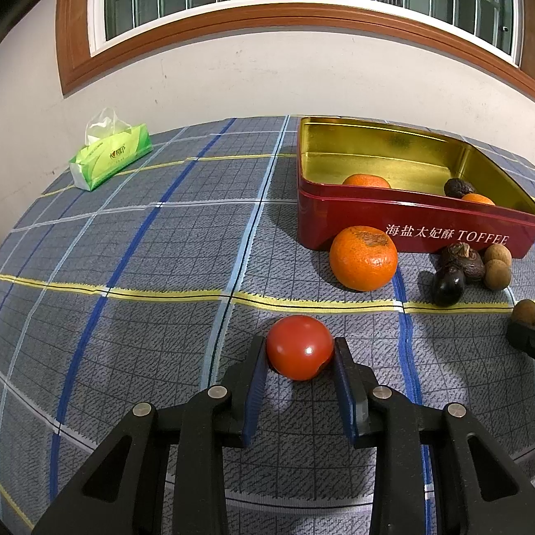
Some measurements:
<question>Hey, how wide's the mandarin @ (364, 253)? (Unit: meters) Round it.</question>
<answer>Best guess: 0.04 m.</answer>
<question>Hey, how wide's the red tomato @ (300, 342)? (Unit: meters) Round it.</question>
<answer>Best guess: 0.03 m.</answer>
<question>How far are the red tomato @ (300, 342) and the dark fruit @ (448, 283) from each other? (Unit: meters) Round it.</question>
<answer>0.10 m or so.</answer>
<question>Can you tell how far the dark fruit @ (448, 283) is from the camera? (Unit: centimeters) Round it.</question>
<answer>14 cm or so.</answer>
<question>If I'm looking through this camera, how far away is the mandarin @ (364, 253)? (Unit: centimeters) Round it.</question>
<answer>Roughly 14 cm.</answer>
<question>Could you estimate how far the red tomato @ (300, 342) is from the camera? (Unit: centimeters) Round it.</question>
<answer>Approximately 10 cm.</answer>
